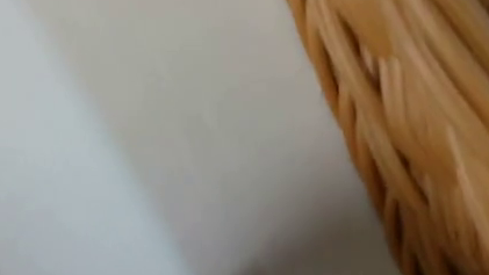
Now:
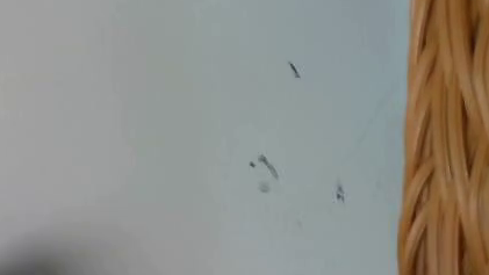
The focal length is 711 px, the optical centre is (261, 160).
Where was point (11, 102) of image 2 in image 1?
out of view
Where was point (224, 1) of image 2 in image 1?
out of view
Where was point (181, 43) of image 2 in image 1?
out of view
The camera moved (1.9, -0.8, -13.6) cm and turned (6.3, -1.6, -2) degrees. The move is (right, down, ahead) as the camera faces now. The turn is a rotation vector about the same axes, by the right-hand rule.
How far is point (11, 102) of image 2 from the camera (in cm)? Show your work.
Match in image 1: out of view, so can't triangulate
Depth by eye ~ 23.7 cm
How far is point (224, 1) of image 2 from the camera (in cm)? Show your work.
Match in image 1: out of view, so can't triangulate
Depth by eye ~ 27.9 cm
